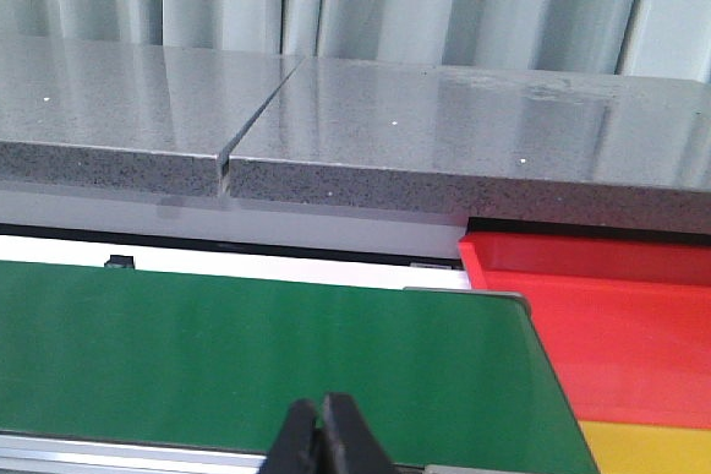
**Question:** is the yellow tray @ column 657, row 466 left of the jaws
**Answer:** No.

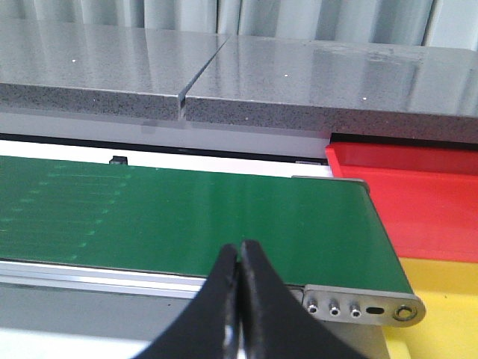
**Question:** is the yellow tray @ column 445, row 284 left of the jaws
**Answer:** No.

